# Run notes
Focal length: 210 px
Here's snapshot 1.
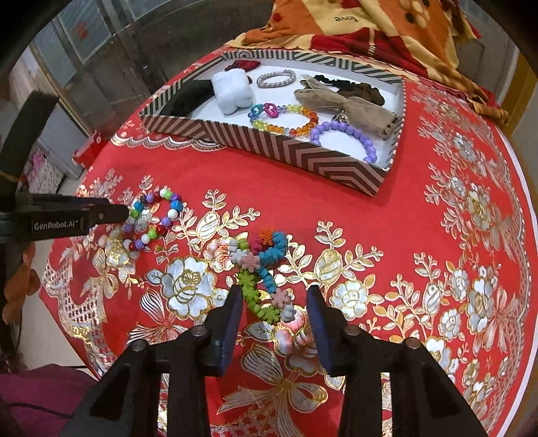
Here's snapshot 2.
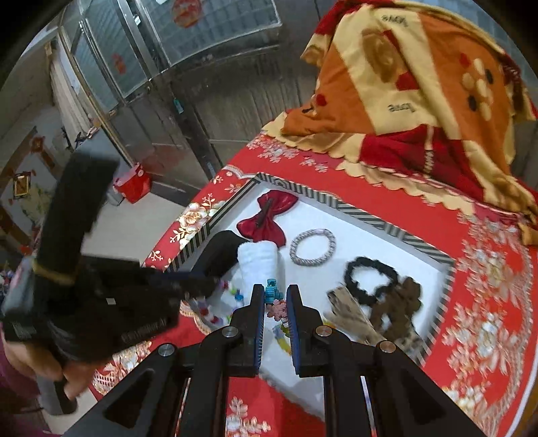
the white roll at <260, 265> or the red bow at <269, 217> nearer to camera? the white roll
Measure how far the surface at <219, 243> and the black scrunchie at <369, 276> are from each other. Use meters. roughly 0.203 meters
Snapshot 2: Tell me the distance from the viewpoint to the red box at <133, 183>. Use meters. roughly 1.916 meters
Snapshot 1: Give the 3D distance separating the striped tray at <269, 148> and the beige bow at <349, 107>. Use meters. roughly 0.101 meters
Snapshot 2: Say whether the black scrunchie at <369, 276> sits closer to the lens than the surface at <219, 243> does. yes
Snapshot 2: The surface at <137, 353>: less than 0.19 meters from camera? no
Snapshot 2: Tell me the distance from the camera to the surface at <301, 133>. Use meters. roughly 0.424 meters
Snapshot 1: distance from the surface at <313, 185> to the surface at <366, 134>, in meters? roughly 0.088 meters
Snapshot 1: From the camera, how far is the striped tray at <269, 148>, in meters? roughly 0.173 meters
